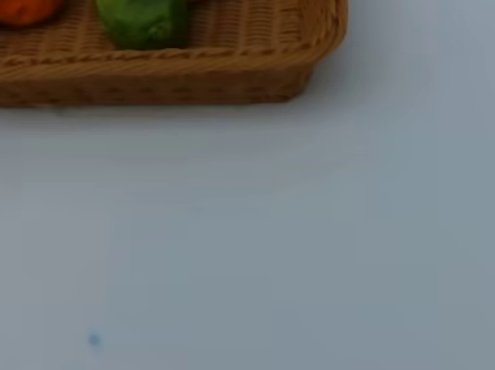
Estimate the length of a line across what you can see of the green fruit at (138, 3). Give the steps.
Physical size ≈ 6.1 cm
Edge pixels: (96, 6), (184, 0)
Apparent size = sqrt((184 - 96)^2 + (6 - 0)^2) = 88 px
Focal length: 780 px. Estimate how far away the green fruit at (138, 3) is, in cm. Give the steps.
Distance = focal length * physical size / apparent size = 780 * 6.1 / 88 = 54.1 cm
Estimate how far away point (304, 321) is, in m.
0.45
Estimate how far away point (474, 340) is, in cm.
43.2
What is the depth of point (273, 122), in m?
0.55
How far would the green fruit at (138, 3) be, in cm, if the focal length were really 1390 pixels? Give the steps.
Distance = focal length * physical size / apparent size = 1390 * 6.1 / 88 = 96.4 cm
